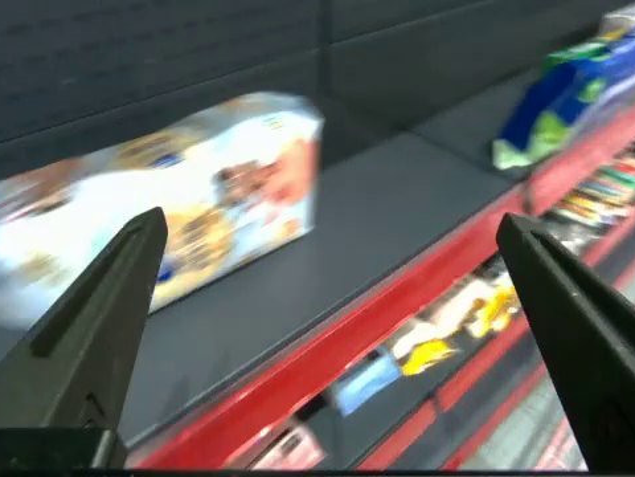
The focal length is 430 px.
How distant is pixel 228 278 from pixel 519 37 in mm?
717

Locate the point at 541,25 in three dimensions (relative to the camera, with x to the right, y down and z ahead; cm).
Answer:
(41.9, -39.7, 82.7)

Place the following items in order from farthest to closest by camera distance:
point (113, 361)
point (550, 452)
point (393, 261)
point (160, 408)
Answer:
point (550, 452) > point (393, 261) > point (160, 408) > point (113, 361)

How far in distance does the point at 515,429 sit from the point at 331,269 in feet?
3.509

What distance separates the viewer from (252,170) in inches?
11.12

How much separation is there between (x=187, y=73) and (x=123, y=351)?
1.450 feet

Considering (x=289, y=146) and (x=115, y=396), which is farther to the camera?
(x=289, y=146)

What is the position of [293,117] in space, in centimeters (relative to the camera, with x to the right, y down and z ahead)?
(-1.7, -8.4, 30.3)

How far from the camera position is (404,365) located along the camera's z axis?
718 millimetres

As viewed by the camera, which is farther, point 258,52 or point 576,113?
point 258,52

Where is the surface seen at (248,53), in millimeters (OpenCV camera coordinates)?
(-82, -218, 512)

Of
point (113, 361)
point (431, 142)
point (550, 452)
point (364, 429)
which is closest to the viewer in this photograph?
point (113, 361)

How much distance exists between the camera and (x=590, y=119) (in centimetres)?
41.2

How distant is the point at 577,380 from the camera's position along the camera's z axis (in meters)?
0.094

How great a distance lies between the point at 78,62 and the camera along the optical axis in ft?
1.325

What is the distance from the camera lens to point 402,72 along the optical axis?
2.072 ft

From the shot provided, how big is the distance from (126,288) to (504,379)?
1187mm

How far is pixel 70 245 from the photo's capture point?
0.231 metres

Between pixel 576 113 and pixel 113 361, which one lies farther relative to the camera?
pixel 576 113

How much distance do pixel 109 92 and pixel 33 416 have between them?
1.442ft

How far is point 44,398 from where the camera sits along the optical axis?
0.070 metres

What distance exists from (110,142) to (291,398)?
1.099 ft

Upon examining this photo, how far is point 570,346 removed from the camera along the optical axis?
0.316 ft
